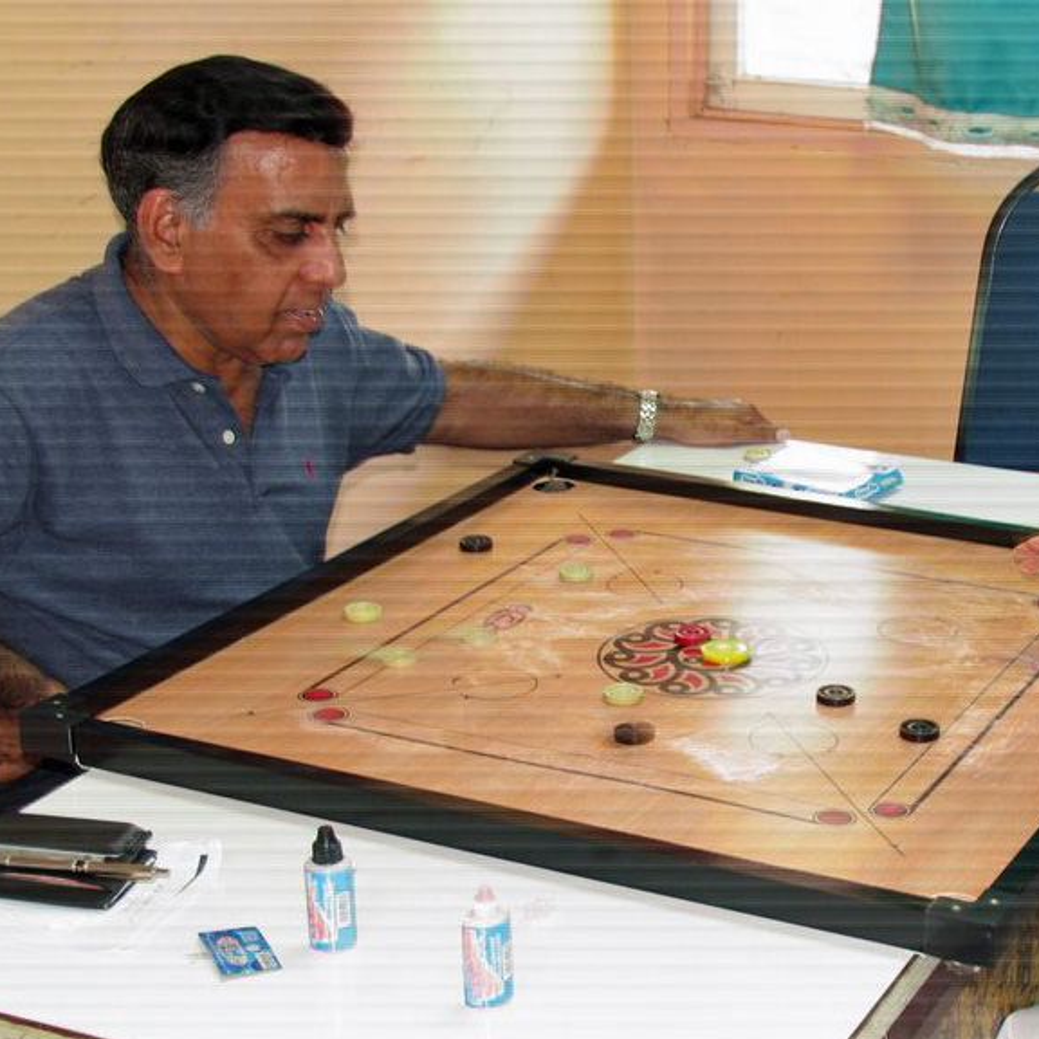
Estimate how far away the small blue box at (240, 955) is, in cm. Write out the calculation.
Endpoints: (199, 934), (281, 968)
Actual size ≈ 7.5 cm
Apparent size = √((281 - 199)² + (968 - 934)²) = 89 px
Focal length ≈ 1810 px
Distance from the camera = focal length × actual size / apparent size = 1810 × 7.5 / 89 = 152.5 cm
